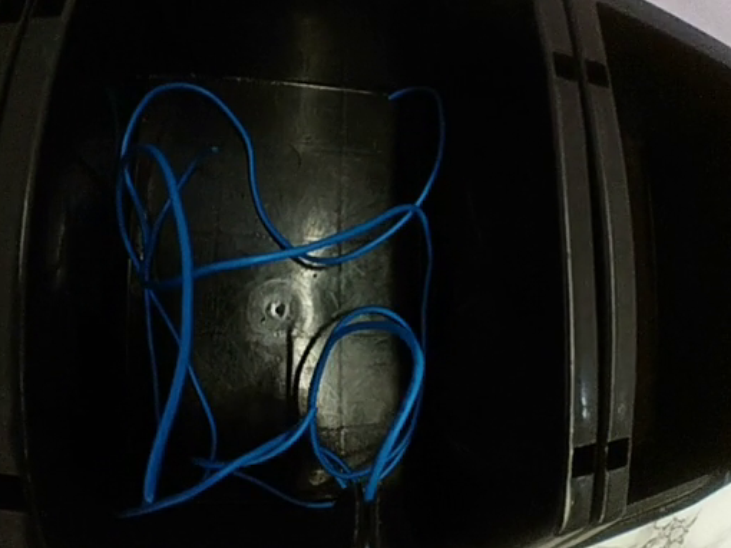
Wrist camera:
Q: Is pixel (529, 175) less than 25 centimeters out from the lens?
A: yes
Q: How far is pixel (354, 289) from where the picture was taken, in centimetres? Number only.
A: 15.9
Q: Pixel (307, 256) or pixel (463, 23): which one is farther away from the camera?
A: pixel (307, 256)
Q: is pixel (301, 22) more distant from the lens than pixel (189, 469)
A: no
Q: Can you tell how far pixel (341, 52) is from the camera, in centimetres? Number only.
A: 13.6
